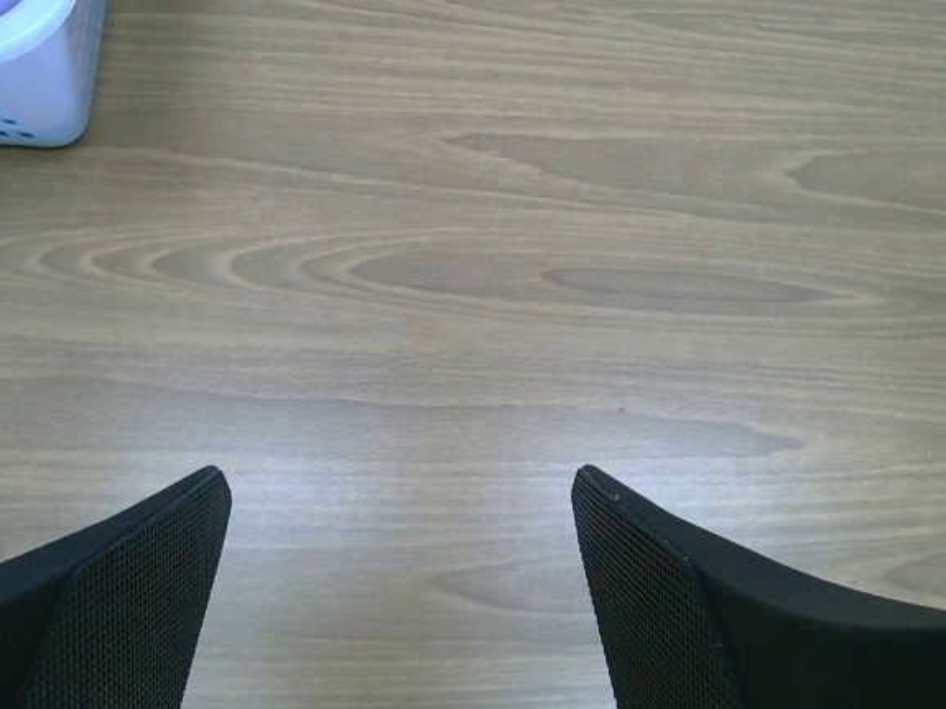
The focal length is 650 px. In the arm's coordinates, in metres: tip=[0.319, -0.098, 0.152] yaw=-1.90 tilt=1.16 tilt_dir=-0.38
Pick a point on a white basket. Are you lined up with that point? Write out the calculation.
White basket: at (9, 81)
Where the gripper would land if lowered vertically: (376, 525)
Offset right in the picture ≈ -0.143 m
Offset up in the picture ≈ 0.159 m
Picture right, in the arm's axes = (cos(yaw), sin(yaw)) = (cos(-1.90), sin(-1.90)) = (-0.323, -0.946)
Picture up, in the arm's axes = (-sin(yaw), cos(yaw)) = (0.946, -0.323)
Move = offset right × picture right + offset up × picture up = -0.143 × (-0.323, -0.946) + 0.159 × (0.946, -0.323) = (0.197, 0.084) m
New position = tip + move = (0.319, -0.098) + (0.197, 0.084) = (0.516, -0.014) m
Distance to move = √(0.197² + 0.084²) = 0.214 m
Lined up (within 0.02 m)? 0.214 ≥ 0.02, so no
